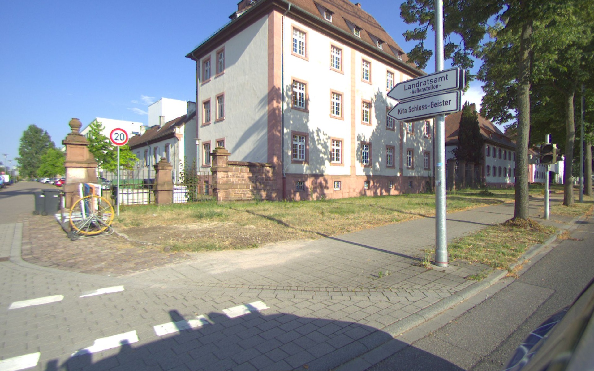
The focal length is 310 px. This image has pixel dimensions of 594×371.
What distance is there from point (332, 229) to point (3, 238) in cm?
886

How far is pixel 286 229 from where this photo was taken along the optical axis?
29.6 ft

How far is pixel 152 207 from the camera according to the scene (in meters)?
13.1

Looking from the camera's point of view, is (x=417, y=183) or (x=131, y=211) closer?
(x=131, y=211)

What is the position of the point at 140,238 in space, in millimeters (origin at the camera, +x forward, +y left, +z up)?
(7706, 3827, -1373)

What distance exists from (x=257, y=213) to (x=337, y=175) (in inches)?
459

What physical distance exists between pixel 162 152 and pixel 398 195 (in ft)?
77.6

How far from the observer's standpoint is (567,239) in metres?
8.45

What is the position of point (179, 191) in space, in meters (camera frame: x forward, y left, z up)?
(14.98, 5.52, -0.43)

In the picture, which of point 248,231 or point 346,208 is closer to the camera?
point 248,231

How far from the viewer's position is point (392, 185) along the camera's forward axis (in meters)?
27.7

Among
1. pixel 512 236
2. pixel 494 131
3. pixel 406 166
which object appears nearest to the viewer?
pixel 512 236

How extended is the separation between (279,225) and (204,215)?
2.88m

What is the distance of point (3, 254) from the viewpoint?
6556mm

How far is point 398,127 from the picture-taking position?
28.3 meters

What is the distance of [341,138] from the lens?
22.6m

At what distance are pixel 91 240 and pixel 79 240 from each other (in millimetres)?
310

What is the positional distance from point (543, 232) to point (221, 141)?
19.9 metres

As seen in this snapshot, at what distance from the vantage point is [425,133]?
31988mm

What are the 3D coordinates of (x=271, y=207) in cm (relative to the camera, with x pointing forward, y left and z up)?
(1399, 99, -112)

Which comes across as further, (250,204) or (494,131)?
(494,131)

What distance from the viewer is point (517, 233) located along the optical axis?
27.7ft

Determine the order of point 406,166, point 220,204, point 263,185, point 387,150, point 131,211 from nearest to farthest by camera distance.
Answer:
point 131,211
point 220,204
point 263,185
point 387,150
point 406,166
